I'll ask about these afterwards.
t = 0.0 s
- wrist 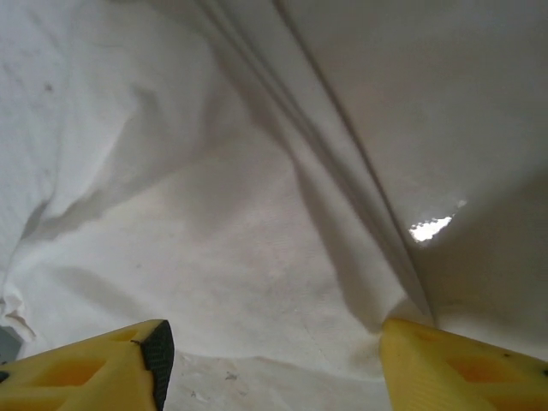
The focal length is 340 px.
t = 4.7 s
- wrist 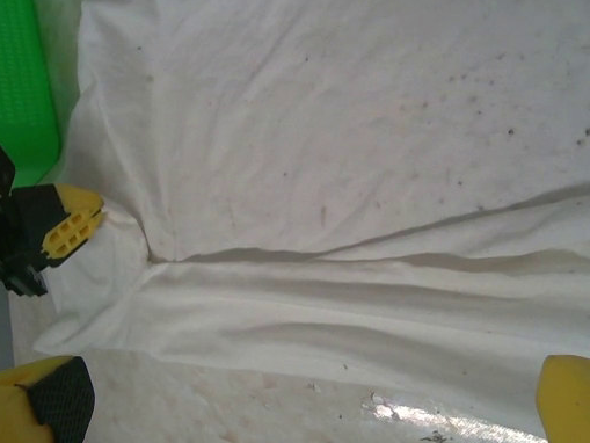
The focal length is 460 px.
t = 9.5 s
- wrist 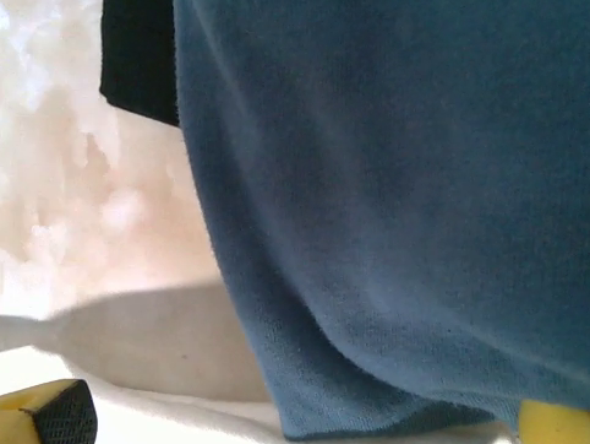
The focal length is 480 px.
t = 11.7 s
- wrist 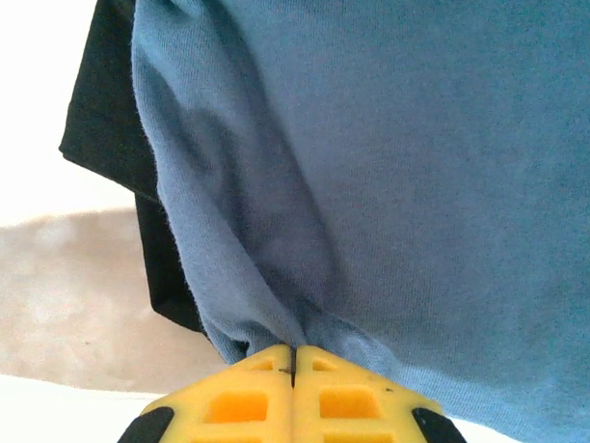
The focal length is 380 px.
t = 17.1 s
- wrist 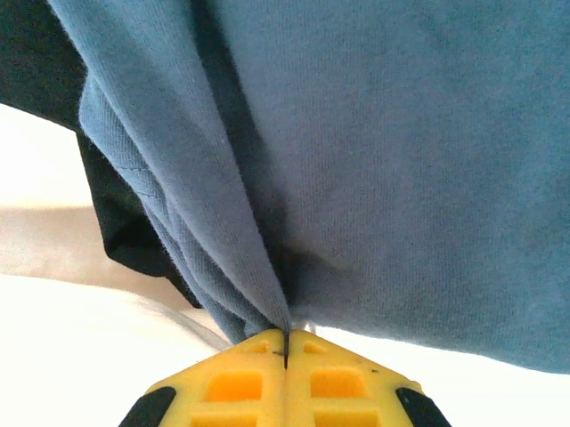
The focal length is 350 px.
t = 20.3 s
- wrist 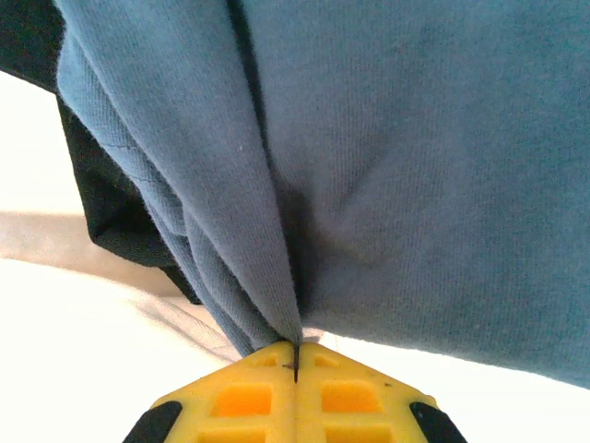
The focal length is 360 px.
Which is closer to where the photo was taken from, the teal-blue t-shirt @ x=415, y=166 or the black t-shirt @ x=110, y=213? The teal-blue t-shirt.
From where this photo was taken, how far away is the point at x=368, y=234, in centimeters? 8.7 cm.
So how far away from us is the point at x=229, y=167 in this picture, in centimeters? 7.8 cm.
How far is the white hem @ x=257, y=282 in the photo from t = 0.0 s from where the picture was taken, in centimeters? 12.1 cm.
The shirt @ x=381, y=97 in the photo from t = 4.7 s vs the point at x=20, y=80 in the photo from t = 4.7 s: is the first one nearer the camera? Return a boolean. True
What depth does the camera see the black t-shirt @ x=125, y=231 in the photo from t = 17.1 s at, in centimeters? 13.4 cm.
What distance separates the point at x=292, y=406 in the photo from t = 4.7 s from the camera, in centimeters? 32.4 cm.
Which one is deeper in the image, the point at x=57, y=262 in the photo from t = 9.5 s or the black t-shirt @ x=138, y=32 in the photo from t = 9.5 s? The point at x=57, y=262 in the photo from t = 9.5 s.
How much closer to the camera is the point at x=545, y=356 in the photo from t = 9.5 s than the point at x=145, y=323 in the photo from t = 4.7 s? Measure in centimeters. 38.3 cm.
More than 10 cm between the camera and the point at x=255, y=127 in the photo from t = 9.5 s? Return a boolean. False
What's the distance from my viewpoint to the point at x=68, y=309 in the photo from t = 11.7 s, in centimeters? 17.0 cm.
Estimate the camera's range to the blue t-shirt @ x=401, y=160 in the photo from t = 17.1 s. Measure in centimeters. 8.6 cm.
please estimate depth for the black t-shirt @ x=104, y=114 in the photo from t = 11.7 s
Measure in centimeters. 15.4 cm.
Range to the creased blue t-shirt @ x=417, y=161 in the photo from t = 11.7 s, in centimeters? 10.8 cm.
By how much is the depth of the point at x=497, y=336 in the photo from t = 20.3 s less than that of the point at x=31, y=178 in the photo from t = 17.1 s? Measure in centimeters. 6.3 cm.
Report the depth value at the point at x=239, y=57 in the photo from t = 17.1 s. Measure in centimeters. 8.9 cm.
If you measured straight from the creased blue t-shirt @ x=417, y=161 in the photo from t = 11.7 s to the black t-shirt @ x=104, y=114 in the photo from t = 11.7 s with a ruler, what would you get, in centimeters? 12.5 cm.
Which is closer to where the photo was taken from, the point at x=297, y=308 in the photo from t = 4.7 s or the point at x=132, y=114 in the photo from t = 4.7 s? The point at x=297, y=308 in the photo from t = 4.7 s.
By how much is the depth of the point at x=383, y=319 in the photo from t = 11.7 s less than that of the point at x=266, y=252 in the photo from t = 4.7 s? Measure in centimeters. 21.5 cm.
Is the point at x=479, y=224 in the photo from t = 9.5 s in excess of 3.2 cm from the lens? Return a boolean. True
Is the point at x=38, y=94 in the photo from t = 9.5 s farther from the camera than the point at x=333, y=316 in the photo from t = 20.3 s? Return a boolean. True
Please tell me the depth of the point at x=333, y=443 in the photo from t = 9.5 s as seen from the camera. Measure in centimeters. 10.5 cm.
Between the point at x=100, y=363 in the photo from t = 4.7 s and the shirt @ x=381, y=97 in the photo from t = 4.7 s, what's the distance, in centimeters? 44.7 cm.
